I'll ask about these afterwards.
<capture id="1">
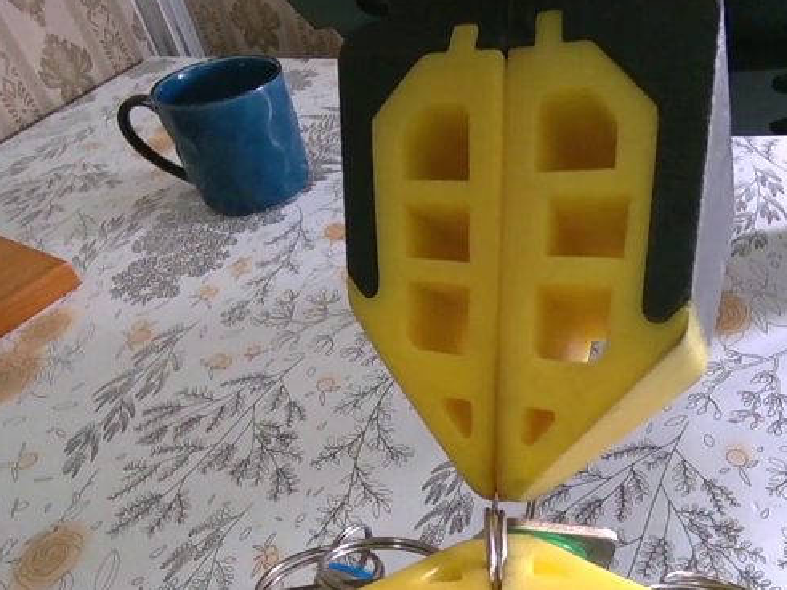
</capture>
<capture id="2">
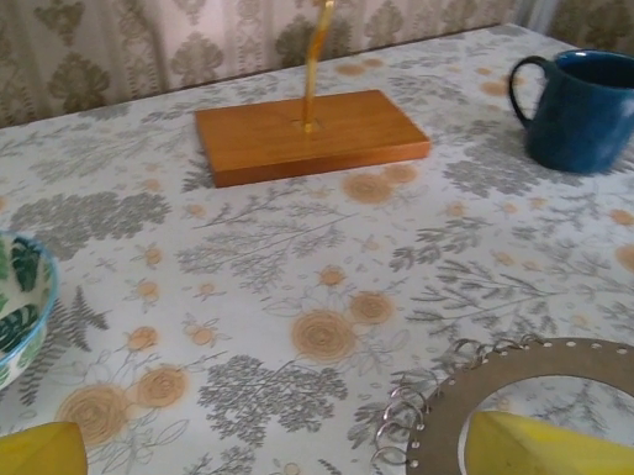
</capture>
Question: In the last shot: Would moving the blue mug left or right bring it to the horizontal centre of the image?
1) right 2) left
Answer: 2

